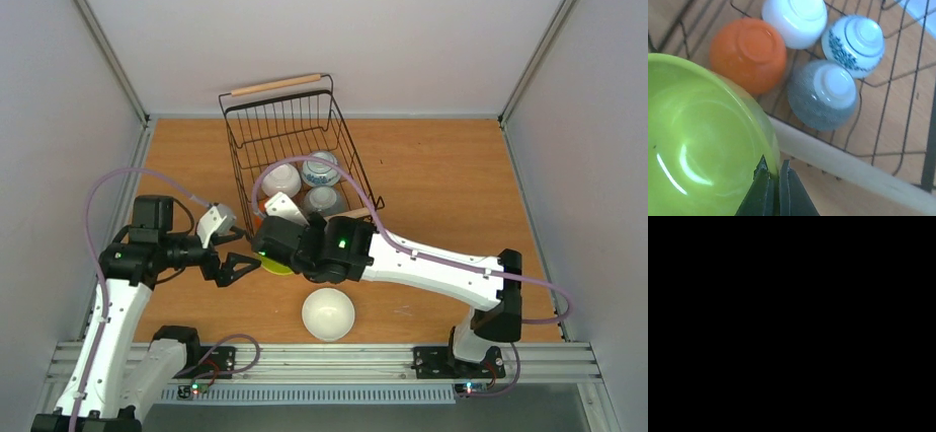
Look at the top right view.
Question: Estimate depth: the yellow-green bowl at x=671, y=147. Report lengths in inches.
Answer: 6.0 in.

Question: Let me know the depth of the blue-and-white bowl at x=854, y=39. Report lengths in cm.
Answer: 39.3 cm.

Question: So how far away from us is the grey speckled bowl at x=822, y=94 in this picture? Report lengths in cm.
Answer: 34.5 cm.

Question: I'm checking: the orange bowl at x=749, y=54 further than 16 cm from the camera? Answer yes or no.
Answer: Yes.

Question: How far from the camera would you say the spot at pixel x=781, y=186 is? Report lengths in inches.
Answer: 3.1 in.

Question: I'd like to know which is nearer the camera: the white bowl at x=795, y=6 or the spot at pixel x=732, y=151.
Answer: The spot at pixel x=732, y=151.

